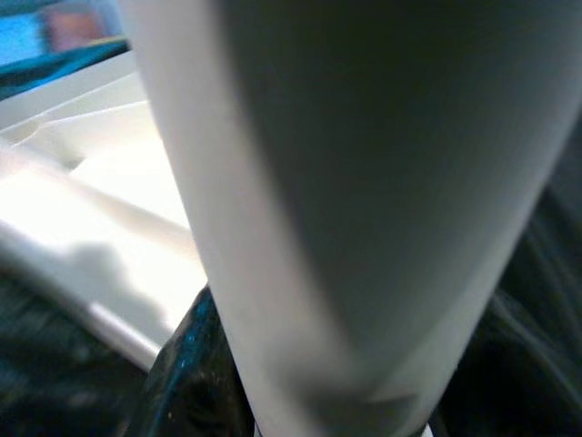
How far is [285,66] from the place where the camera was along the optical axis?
0.05 m

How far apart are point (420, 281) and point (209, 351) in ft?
0.12

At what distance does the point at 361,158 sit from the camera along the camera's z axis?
0.164 feet

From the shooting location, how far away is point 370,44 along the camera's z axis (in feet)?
0.15

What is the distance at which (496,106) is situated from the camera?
0.06 meters

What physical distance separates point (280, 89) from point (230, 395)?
0.05 m

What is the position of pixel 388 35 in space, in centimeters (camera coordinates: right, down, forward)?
(1.2, -2.1, 4.4)

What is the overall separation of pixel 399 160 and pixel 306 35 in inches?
0.80

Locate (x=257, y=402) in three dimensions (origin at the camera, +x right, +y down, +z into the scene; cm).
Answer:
(-0.6, 3.2, 6.3)

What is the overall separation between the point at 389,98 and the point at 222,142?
25mm

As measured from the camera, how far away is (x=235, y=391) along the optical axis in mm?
60

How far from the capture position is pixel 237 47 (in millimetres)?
49

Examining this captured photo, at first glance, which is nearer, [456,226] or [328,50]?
[328,50]

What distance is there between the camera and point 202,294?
0.07 m

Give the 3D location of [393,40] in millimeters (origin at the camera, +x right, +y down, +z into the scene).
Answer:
(12, -21, 45)

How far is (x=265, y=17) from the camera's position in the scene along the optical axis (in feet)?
0.15

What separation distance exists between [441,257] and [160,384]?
1.96 inches

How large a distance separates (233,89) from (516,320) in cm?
6.0

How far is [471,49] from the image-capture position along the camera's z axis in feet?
0.16
